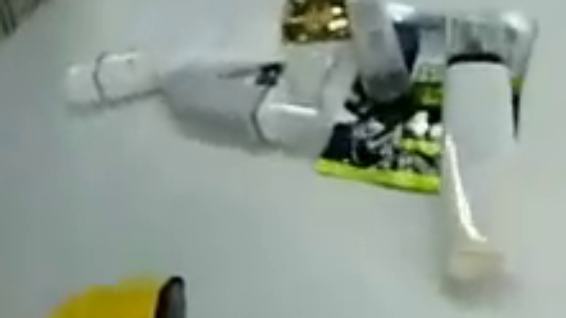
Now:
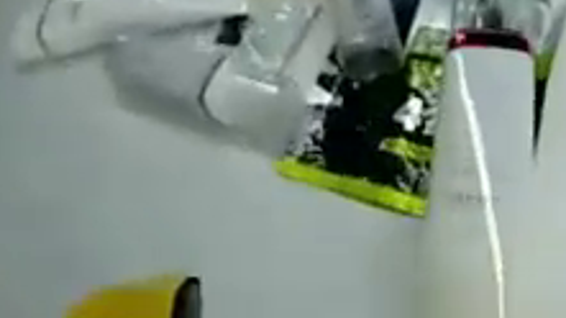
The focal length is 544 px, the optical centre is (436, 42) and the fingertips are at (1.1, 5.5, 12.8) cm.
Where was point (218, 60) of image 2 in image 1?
[263, 94]
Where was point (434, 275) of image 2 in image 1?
[446, 235]
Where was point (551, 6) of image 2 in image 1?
[519, 44]
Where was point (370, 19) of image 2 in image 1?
[383, 54]
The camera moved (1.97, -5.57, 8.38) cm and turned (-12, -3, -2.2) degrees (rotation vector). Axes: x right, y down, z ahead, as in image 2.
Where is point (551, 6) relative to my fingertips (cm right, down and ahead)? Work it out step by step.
In image 1: (519, 44)
Lens distortion: small
Without the rotation = (519, 44) rotated by (12, 3, 2.2) degrees = (553, -68)
Shift in y = -68 − 6 = -74 px
Pixels from centre = -68 − 42 = -110 px
Depth = (focal length × move down − pixels from centre × move ahead) / shift = (544 × (-5.57) − (-110) × 8.38) / (-74) = (-3030.08 − (-921.8)) / (-74) = -2108.28 / (-74) = 28.5 cm
Right of the camera = (x − centre x) × depth / focal length = (551 − 436) × 28.5 / 544 = 6.0 cm
Down from the camera = (y − centre y) × depth / focal length = (6 − 42) × 28.5 / 544 = -1.9 cm
Offset = (right, down, depth) − fingertips = (6.0, -1.9, 28.5) − (1.1, 5.5, 12.8) = (4.9, -7.4, 15.7) cm
If I closed now, would that point be between the fingertips? no
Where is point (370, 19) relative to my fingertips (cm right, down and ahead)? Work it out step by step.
In image 1: (383, 54)
Lens distortion: small
Without the rotation = (383, 54) rotated by (12, 3, 2.2) degrees = (413, -63)
Shift in y = -63 − 19 = -82 px
Pixels from centre = -63 − 42 = -105 px
Depth = (focal length × move down − pixels from centre × move ahead) / shift = (544 × (-5.57) − (-105) × 8.38) / (-82) = (-3030.08 − (-879.9)) / (-82) = -2150.18 / (-82) = 26.2 cm
Right of the camera = (x − centre x) × depth / focal length = (370 − 436) × 26.2 / 544 = -3.2 cm
Down from the camera = (y − centre y) × depth / focal length = (19 − 42) × 26.2 / 544 = -1.1 cm
Offset = (right, down, depth) − fingertips = (-3.2, -1.1, 26.2) − (1.1, 5.5, 12.8) = (-4.3, -6.6, 13.4) cm
If I closed now, would that point be between the fingertips? no
